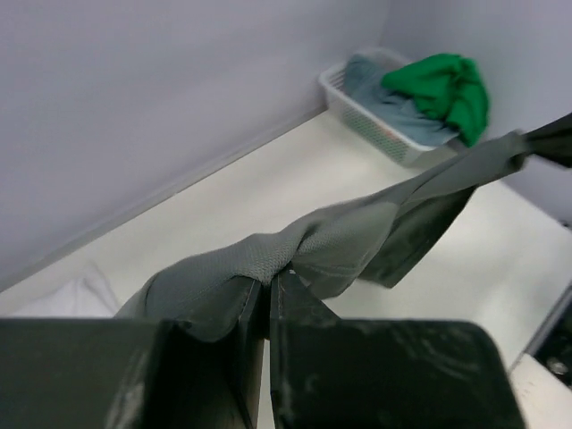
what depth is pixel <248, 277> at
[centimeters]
~11.5 cm
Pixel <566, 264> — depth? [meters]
~0.743 m
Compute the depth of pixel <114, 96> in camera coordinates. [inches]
~22.4 in
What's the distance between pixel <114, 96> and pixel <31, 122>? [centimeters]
~12.7 cm
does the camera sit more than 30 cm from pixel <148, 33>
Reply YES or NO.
YES
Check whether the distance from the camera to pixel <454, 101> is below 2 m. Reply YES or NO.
YES
